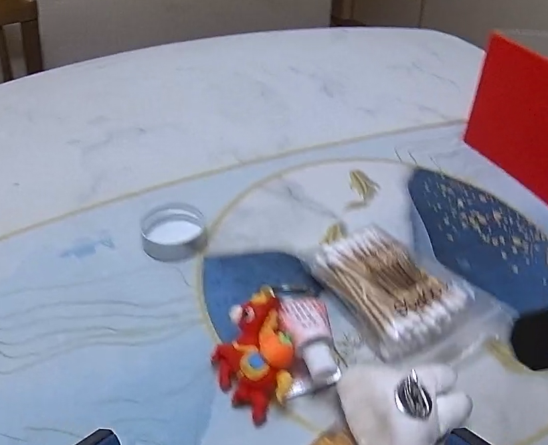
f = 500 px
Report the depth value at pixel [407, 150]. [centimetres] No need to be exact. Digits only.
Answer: 41
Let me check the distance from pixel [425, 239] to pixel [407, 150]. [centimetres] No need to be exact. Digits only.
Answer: 12
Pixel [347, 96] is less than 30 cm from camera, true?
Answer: No.
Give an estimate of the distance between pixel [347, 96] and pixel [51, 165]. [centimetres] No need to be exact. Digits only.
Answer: 29
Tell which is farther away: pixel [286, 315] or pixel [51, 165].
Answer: pixel [51, 165]
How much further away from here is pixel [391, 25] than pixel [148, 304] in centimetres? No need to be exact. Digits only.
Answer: 264
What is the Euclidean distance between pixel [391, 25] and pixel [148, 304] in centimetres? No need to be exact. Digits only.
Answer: 304
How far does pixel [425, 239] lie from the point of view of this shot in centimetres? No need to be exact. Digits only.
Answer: 32
